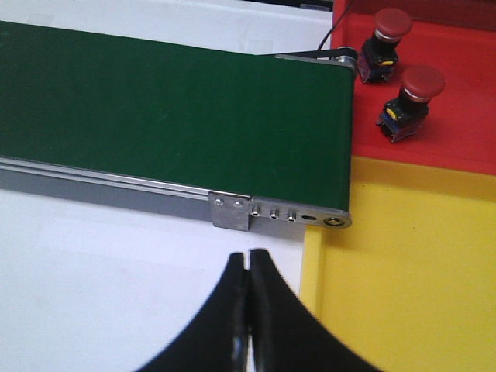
Measure how far the yellow tray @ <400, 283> is from the gripper's fingertips. Answer in cm. Round it. Just the number. 26
From the wrist camera, does the red button cap @ <393, 22> show up left or right of the gripper? right
Along the direction of approach, how far does the red button cap @ <393, 22> lie ahead of the tips? Answer in cm. Round it. Just the number. 32
